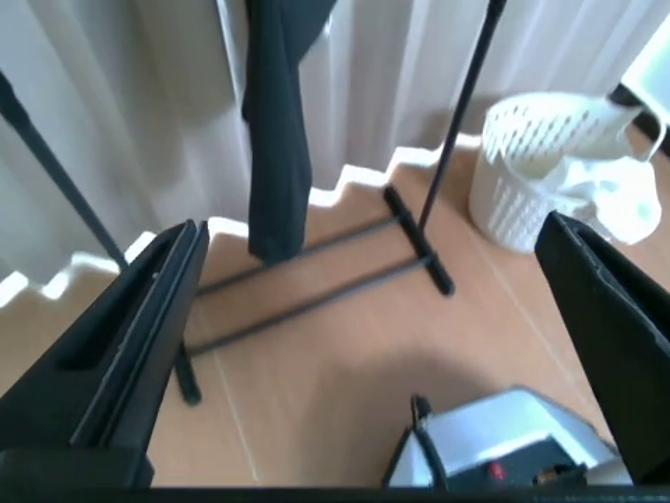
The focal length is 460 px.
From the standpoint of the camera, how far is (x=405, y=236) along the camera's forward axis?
1.404 m

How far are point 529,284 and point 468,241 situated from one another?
219mm

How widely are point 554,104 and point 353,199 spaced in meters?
0.652

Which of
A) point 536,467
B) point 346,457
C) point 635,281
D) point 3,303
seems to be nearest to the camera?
point 635,281

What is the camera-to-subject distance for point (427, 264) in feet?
4.416

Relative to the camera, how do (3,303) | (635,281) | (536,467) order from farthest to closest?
(3,303)
(536,467)
(635,281)

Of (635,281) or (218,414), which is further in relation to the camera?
(218,414)

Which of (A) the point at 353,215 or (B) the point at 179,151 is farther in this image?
(A) the point at 353,215

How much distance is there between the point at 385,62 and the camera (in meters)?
1.105

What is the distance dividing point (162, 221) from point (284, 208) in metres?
0.818

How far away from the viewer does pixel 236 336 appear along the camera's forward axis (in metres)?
1.218

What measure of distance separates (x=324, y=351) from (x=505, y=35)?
98.1 centimetres

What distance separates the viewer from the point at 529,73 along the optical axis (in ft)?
4.589

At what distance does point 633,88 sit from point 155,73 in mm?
1648

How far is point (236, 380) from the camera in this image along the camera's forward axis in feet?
3.839

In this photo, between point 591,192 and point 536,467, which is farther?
point 591,192

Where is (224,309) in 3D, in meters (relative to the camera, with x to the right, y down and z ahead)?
(-0.311, 0.162, 1.266)

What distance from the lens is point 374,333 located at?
1243mm

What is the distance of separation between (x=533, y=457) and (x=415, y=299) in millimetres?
526

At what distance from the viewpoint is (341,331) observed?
1.244 meters

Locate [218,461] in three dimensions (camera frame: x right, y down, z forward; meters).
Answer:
(-0.277, 0.499, 1.071)

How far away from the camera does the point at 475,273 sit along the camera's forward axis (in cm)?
134.6

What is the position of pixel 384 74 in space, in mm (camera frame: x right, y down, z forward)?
(124, -445, 1139)
